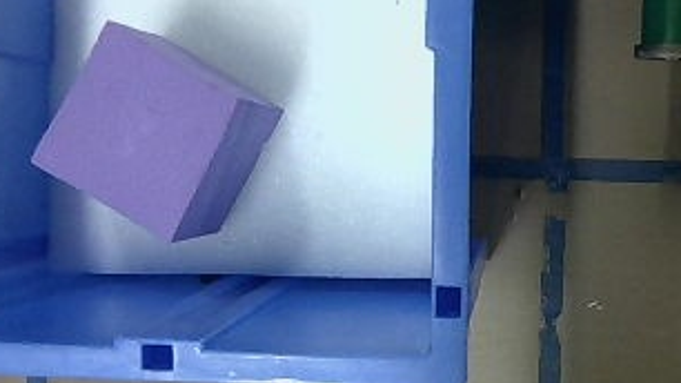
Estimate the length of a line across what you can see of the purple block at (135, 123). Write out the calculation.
Real size ≈ 7.4 cm
Opposite edges: (72, 88), (243, 183)
Apparent size = √((243 - 72)² + (183 - 88)²) = 196 px
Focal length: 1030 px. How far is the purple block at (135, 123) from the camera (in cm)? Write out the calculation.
Depth = focal length · real size / apparent size = 1030 · 7.4 / 196 = 38.9 cm
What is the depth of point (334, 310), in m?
0.40
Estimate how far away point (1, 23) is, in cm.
39.4
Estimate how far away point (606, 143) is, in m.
0.45
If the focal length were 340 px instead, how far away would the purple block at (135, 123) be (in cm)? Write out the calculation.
Depth = focal length · real size / apparent size = 340 · 7.4 / 196 = 12.8 cm
